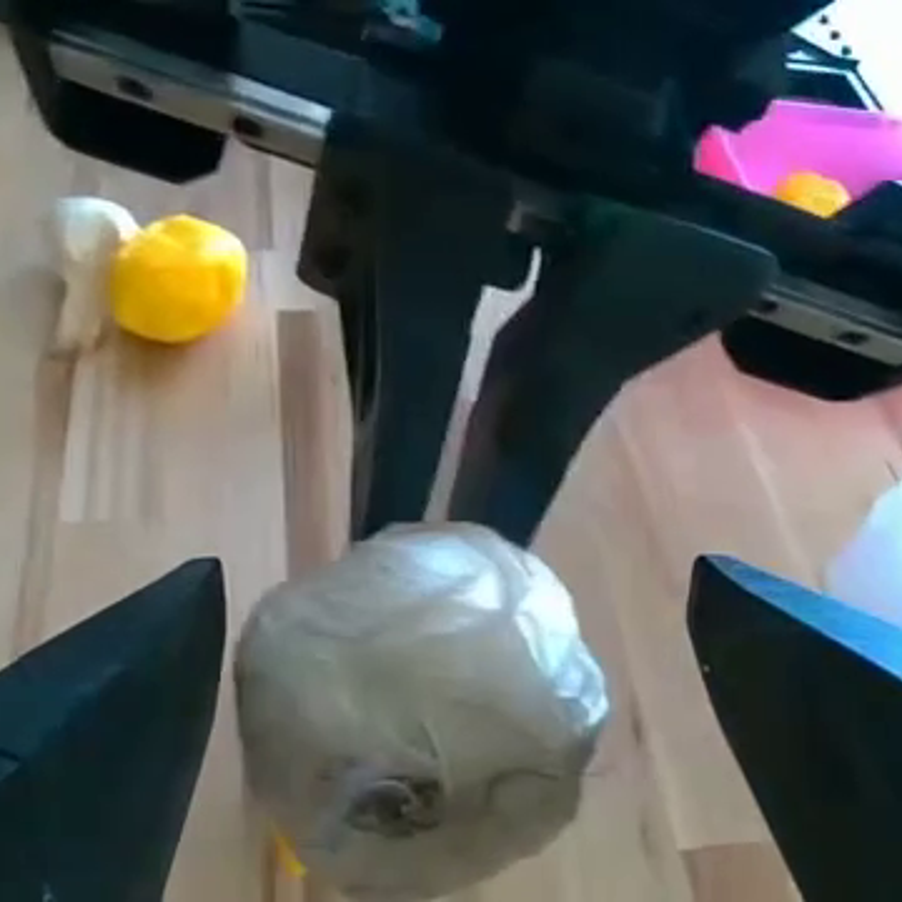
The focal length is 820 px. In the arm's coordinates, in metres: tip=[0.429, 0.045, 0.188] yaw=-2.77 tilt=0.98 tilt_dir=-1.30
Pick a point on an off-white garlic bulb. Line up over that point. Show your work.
Off-white garlic bulb: pixel (422, 700)
Spot straight below the gripper: (474, 592)
Gap right in the image: about -0.010 m
Gap up in the image: about -0.020 m
Image right, in the arm's axes = (cos(yaw), sin(yaw)) = (cos(-2.77), sin(-2.77)) = (-0.932, -0.363)
Image up, in the arm's axes = (-sin(yaw), cos(yaw)) = (0.363, -0.932)
Move = gap right * image right + gap up * image up = -0.010 * (-0.932, -0.363) + (-0.020) * (0.363, -0.932) = (0.002, 0.022) m
New position = tip + move = (0.429, 0.045) + (0.002, 0.022) = (0.431, 0.067) m
Distance to move = sqrt(0.002^2 + 0.022^2) = 0.022 m
Lined up before moving (within 0.02 m)? 0.022 >= 0.02, so no
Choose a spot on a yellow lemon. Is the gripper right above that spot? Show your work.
Yellow lemon: pixel (176, 274)
Spot straight below the gripper: (474, 592)
Gap right in the image: about -0.082 m
Gap up in the image: about 0.208 m
Image right, in the arm's axes = (cos(yaw), sin(yaw)) = (cos(-2.77), sin(-2.77)) = (-0.932, -0.363)
Image up, in the arm's axes = (-sin(yaw), cos(yaw)) = (0.363, -0.932)
Move = gap right * image right + gap up * image up = -0.082 * (-0.932, -0.363) + 0.208 * (0.363, -0.932) = (0.152, -0.164) m
New position = tip + move = (0.429, 0.045) + (0.152, -0.164) = (0.581, -0.119) m
Distance to move = sqrt(0.152^2 + (-0.164)^2) = 0.224 m
Lined up (within 0.02 m)? 0.224 >= 0.02, so no
